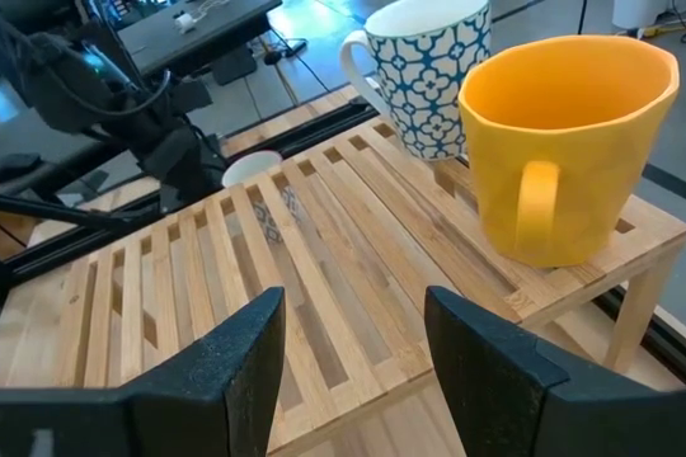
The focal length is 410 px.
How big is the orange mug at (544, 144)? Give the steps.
Physical span: about 12.0 cm
Edge pixels: (496, 251), (594, 35)
Span in pixels = sqrt((594 - 496)^2 + (251 - 35)^2) = 237 px
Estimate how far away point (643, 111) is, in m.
0.159
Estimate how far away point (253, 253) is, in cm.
31.8
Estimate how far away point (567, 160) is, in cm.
17.3
